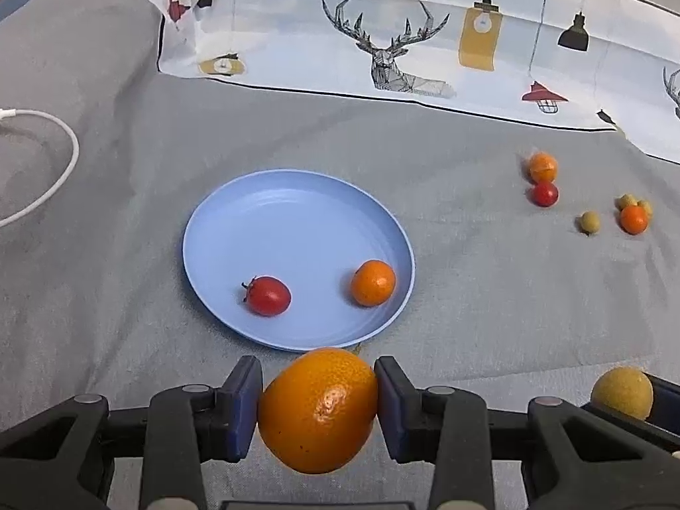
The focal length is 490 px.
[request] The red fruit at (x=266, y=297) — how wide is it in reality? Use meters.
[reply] approx. 0.036 m
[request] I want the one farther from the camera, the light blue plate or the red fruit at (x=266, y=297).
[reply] the light blue plate
